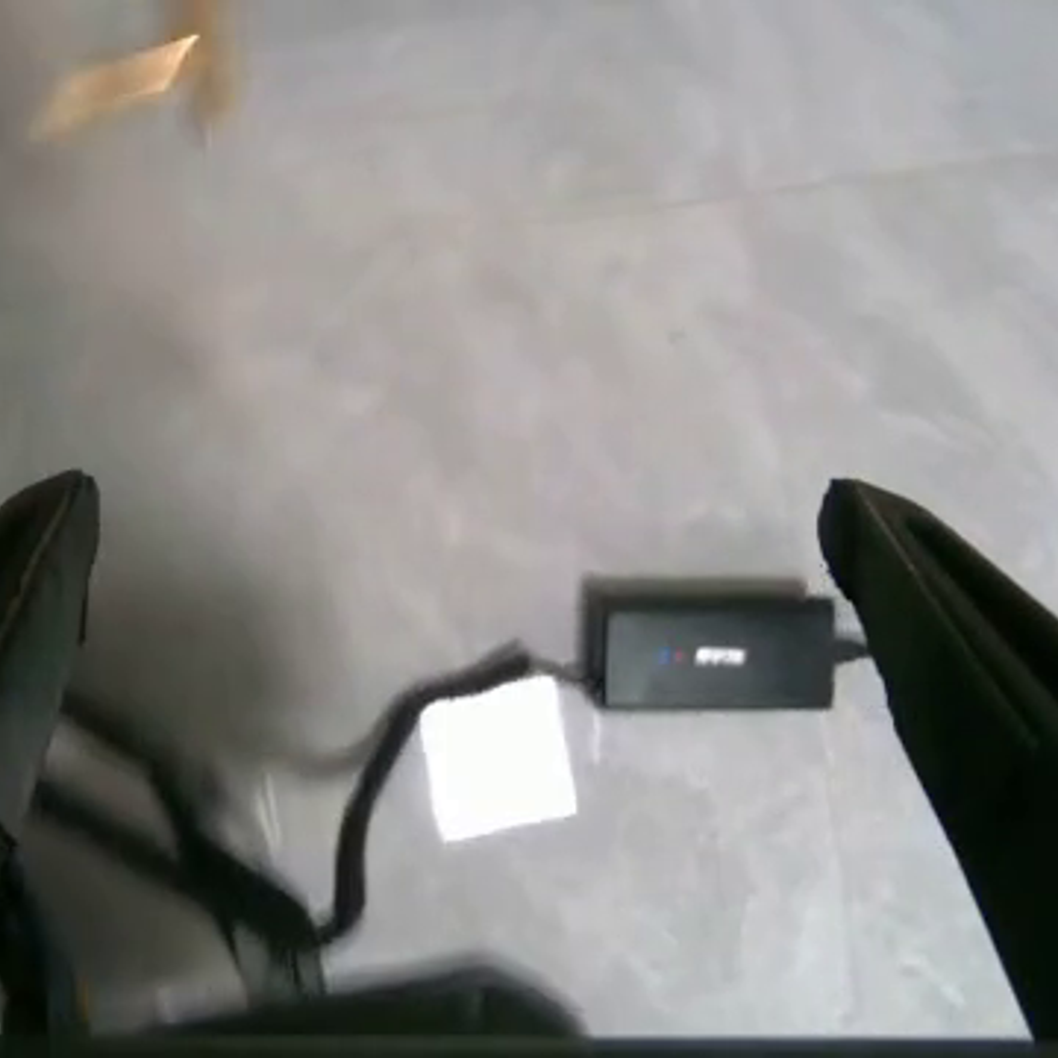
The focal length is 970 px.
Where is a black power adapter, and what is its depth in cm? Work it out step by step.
Pixel: (697, 645)
Endpoints: (583, 645), (836, 645)
Apparent size = 836 - 583 = 253 px
Physical size ≈ 20.7 cm
Depth = focal length * physical size / apparent size = 970 * 20.7 / 253 = 79.4 cm
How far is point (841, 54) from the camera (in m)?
0.843
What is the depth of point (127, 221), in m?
0.770
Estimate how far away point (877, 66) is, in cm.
84.6
